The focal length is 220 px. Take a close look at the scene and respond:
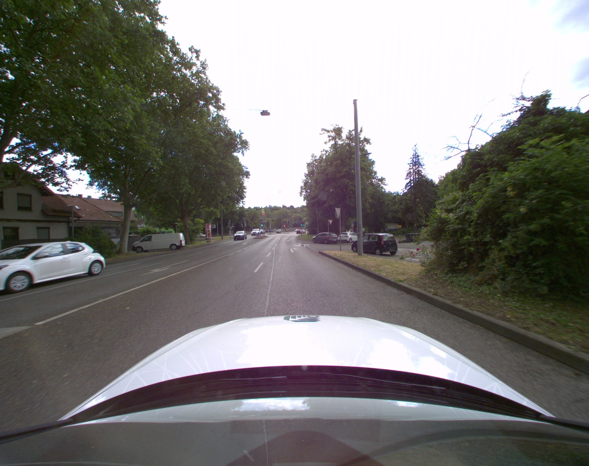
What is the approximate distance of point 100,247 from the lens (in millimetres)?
9605

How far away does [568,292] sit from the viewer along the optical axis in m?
3.80

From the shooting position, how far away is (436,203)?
6521mm

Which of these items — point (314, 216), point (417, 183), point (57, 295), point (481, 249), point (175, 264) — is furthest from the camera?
point (314, 216)

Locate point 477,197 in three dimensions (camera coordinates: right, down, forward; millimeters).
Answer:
(3406, -639, 4195)

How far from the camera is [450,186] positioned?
240 inches

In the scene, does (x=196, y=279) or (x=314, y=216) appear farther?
(x=314, y=216)

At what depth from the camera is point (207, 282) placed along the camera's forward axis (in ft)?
23.6

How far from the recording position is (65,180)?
15.5 metres

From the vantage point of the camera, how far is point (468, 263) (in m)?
5.93

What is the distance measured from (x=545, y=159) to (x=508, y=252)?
1.84 m

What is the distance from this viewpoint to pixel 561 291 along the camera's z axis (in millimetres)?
3858

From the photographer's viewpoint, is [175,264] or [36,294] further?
[175,264]

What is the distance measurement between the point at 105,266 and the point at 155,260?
18.8 ft

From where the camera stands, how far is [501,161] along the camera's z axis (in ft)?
15.2

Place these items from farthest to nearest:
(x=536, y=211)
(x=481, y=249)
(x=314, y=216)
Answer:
1. (x=314, y=216)
2. (x=481, y=249)
3. (x=536, y=211)

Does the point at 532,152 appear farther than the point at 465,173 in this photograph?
No

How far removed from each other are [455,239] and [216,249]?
20392 millimetres

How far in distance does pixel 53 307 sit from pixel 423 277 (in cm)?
930

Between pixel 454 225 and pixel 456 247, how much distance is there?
64 centimetres

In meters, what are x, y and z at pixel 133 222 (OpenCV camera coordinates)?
(-46.23, -2.62, 61.89)

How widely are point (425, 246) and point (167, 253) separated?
22527mm

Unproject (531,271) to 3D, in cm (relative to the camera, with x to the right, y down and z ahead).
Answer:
(430, 72, 407)
